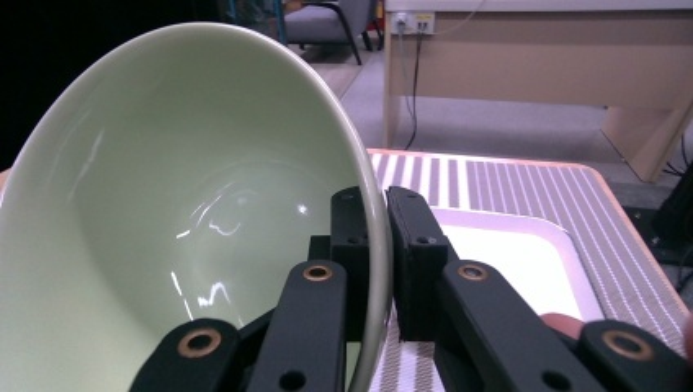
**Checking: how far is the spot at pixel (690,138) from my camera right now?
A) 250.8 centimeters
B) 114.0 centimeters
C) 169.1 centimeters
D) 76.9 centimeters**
C

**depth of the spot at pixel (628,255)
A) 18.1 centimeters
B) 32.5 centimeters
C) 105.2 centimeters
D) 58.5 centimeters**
B

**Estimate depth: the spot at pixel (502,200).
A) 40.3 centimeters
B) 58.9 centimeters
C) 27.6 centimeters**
A

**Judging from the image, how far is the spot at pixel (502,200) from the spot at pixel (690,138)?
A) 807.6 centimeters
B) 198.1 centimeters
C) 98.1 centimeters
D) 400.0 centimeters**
B

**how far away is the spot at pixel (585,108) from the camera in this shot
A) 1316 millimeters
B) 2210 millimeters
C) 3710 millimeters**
B

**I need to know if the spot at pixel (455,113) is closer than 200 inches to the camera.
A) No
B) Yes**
B

